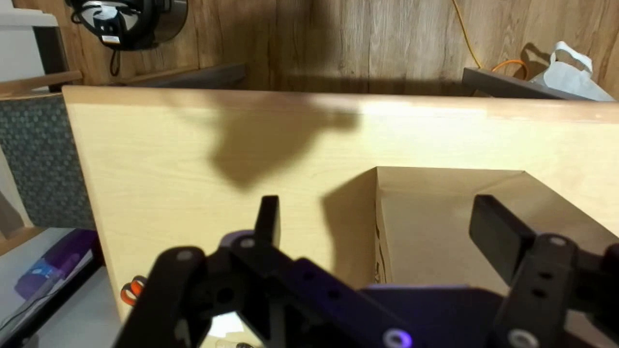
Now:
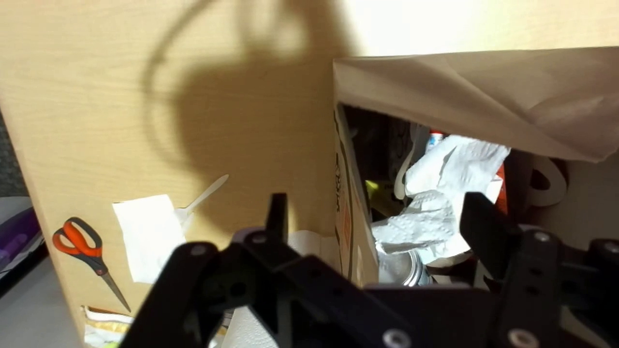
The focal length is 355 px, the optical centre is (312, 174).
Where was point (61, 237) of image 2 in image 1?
[126, 291]
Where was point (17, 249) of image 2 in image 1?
[71, 267]
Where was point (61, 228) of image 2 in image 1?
[127, 283]
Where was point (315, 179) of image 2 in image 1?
[352, 261]
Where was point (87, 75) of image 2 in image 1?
[162, 166]
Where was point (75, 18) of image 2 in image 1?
[156, 122]
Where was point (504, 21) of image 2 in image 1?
[534, 146]
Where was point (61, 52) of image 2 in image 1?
[142, 147]
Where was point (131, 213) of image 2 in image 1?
hidden
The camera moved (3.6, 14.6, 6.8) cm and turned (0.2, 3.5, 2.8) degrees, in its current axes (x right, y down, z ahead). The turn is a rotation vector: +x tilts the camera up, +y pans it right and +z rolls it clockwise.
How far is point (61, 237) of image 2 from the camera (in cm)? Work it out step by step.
Match in image 1: (126, 291)
Lens distortion: small
Corrected for the turn = (126, 291) rotated by (-0.2, -3.5, -2.8) degrees = (103, 306)
Disparity in y = 306 - 237 = 69 px
Pixels from centre = 306 - 174 = 132 px
Depth = (focal length × move down - pixels from centre × move ahead) / disparity = (355 × 14.6 - 132 × 6.8) / 69 = (5183 - 897.6) / 69 = 4285.4 / 69 = 62.1 cm
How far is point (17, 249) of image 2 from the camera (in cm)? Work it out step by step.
Match in image 1: (71, 267)
Lens distortion: small
Corrected for the turn = (71, 267) rotated by (-0.2, -3.5, -2.8) degrees = (43, 285)
Disparity in y = 285 - 249 = 36 px
Pixels from centre = 285 - 174 = 111 px
Depth = (focal length × move down - pixels from centre × move ahead) / disparity = (355 × 14.6 - 111 × 6.8) / 36 = (5183 - 754.8) / 36 = 4428.2 / 36 = 123.0 cm
